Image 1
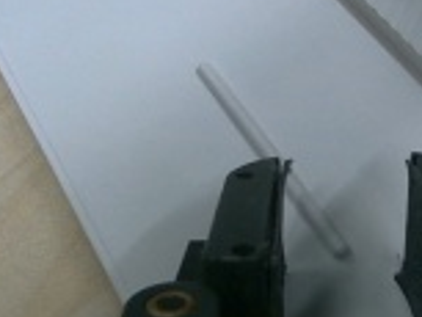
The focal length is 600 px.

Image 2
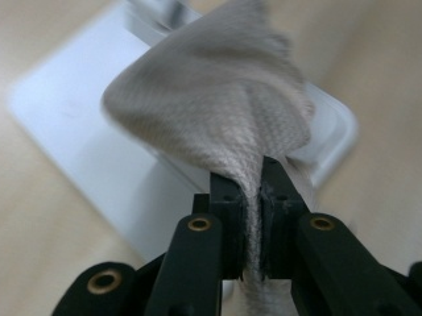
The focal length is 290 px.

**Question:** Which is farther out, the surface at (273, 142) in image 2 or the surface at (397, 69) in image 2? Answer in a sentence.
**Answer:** Out of the surface at (273, 142) in image 2 and the surface at (397, 69) in image 2, the one further from the camera is the surface at (397, 69) in image 2.

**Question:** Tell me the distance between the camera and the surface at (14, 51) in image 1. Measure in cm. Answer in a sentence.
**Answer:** The camera sees the surface at (14, 51) in image 1 at a depth of 15.0 centimetres.

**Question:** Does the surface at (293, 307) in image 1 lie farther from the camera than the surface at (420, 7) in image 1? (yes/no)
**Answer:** no

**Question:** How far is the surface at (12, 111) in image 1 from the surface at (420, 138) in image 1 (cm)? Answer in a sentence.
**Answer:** The direct distance between the surface at (12, 111) in image 1 and the surface at (420, 138) in image 1 works out to 10.0 centimetres.

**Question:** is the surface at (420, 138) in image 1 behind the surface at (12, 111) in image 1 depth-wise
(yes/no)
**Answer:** no

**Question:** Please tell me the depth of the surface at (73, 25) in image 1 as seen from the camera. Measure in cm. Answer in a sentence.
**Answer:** Looking through the camera, the surface at (73, 25) in image 1 is about 15.1 centimetres away.

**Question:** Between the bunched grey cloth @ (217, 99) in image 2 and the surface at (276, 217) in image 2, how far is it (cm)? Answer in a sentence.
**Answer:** The surface at (276, 217) in image 2 and the bunched grey cloth @ (217, 99) in image 2 sit about 4.2 centimetres from each other.

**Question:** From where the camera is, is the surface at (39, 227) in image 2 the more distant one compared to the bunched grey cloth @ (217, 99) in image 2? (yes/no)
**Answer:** yes

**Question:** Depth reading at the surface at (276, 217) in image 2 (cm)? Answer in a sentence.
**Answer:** In camera coordinates, the surface at (276, 217) in image 2 has a depth of 7.4 centimetres.

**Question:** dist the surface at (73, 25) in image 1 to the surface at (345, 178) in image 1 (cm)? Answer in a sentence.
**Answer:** distance from the surface at (73, 25) in image 1 to the surface at (345, 178) in image 1 is roughly 7.7 centimetres

